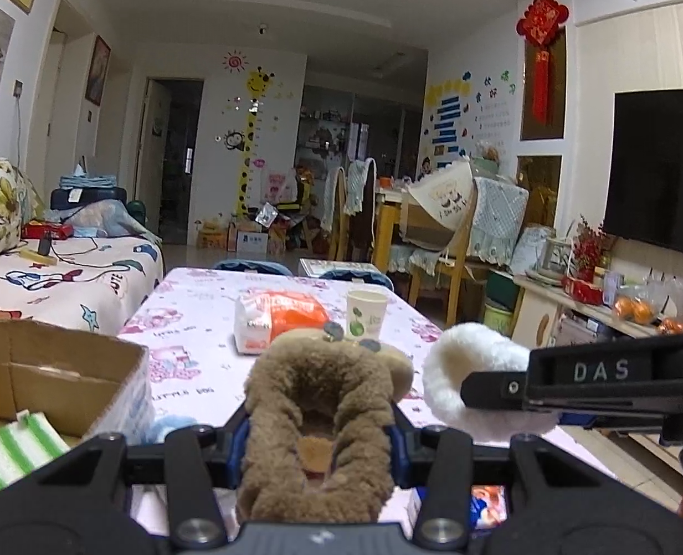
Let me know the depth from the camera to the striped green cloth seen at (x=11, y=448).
20 cm

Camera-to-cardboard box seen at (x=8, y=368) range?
24 cm

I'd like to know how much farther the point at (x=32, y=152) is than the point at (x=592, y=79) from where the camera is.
47 cm

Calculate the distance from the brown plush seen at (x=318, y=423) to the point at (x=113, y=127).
390 cm

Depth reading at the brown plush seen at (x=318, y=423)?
12 cm

